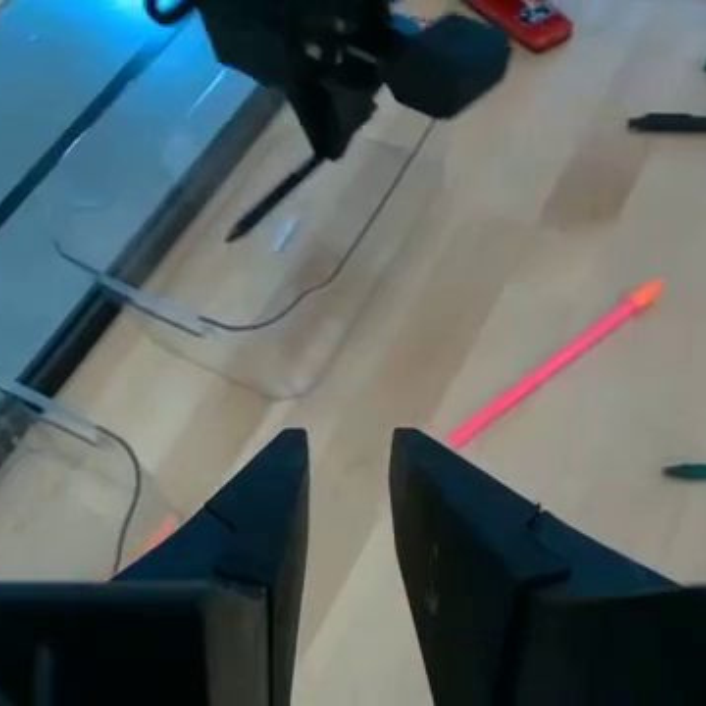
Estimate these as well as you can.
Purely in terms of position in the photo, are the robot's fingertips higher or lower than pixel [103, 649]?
The robot's fingertips are higher in the photo.

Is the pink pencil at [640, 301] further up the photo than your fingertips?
Yes.

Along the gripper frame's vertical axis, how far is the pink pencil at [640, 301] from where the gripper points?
Shift 4.5 cm down.

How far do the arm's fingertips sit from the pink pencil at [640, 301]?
Around 36.0 cm to the pink pencil at [640, 301].

